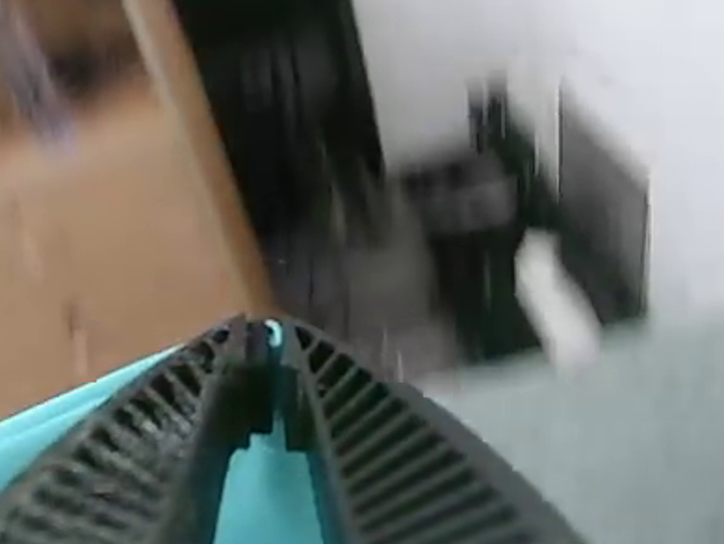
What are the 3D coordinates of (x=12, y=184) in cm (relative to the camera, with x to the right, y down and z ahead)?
(-39.3, -9.7, 92.7)

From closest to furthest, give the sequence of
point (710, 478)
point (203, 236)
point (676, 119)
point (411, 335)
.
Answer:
point (710, 478) → point (676, 119) → point (203, 236) → point (411, 335)

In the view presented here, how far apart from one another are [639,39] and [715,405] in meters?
0.486

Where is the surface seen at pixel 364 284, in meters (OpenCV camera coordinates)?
(0.005, 0.022, 1.455)

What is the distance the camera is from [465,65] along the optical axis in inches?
53.14

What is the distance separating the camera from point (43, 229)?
972 millimetres

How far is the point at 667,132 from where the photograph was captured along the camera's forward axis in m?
0.850

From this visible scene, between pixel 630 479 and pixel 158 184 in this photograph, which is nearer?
pixel 630 479

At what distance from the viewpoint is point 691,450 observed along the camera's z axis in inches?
17.96

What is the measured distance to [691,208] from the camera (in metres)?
0.856

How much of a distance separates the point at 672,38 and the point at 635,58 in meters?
0.080

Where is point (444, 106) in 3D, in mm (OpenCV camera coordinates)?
(139, -277, 1399)

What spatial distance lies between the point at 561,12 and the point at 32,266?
70.1 cm

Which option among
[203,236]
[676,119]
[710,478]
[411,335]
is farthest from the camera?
[411,335]

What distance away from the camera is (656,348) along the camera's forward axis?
50.7cm

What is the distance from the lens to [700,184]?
0.823 m

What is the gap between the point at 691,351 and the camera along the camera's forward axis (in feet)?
1.636

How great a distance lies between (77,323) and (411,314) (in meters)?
0.548

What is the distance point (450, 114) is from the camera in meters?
1.411

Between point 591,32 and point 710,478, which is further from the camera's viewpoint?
point 591,32

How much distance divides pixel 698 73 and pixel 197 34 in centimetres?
70.2

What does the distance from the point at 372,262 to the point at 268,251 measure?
185 mm

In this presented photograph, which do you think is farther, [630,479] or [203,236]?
[203,236]
